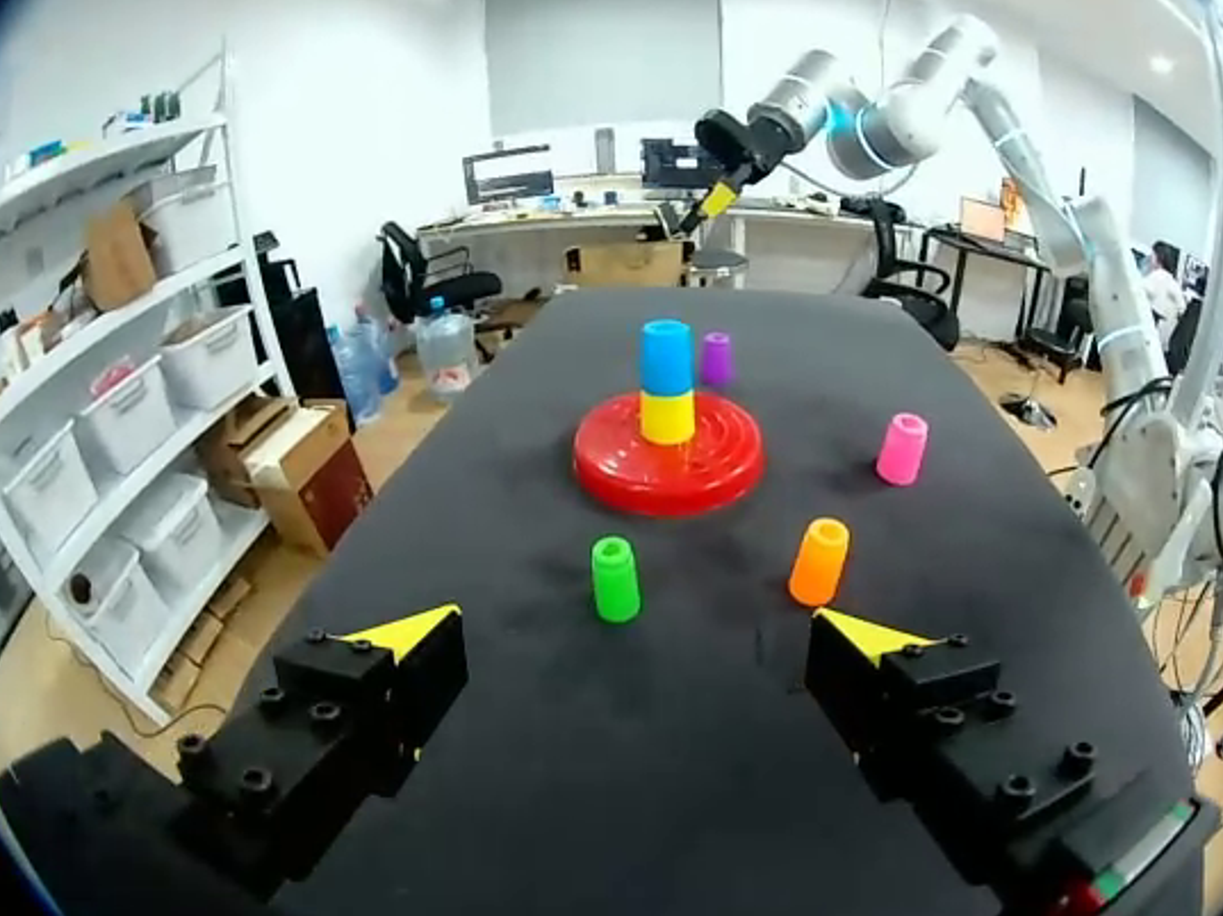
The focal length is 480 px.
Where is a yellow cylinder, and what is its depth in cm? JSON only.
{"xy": [668, 420], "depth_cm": 41.4}
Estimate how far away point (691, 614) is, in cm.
29.7
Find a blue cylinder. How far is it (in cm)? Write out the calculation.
Pixel: (668, 352)
Edges: (667, 320), (667, 397)
Size in pixels = 397 - 320 = 77 px
Actual size ≈ 6.5 cm
Depth = focal length * actual size / size in pixels = 480 * 6.5 / 77 = 40.5 cm
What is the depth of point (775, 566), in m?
0.33
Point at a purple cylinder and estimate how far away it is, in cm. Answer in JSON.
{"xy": [718, 370], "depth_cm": 56.3}
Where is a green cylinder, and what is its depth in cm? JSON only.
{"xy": [616, 582], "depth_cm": 27.6}
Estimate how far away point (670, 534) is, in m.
0.36
